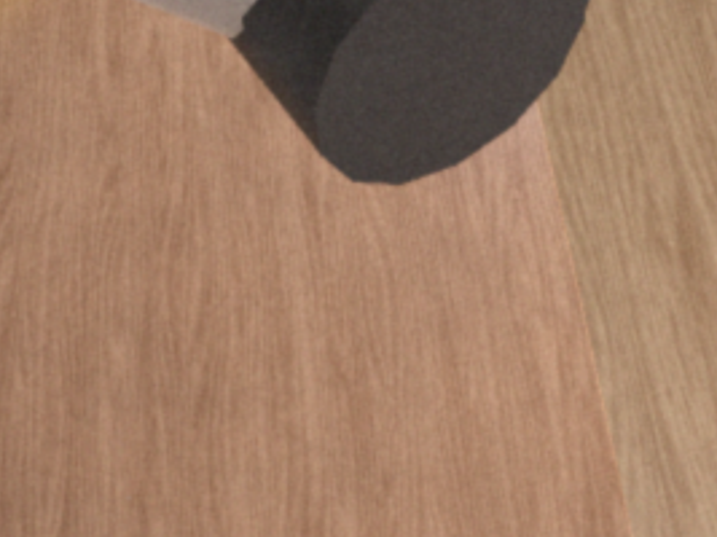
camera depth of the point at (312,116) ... 532 millimetres
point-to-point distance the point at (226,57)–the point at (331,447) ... 339 millimetres
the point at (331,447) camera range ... 954 millimetres
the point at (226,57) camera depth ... 1170 millimetres
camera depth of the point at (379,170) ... 568 millimetres
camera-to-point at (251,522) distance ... 912 millimetres
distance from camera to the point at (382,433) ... 965 millimetres
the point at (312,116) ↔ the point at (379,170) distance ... 45 millimetres
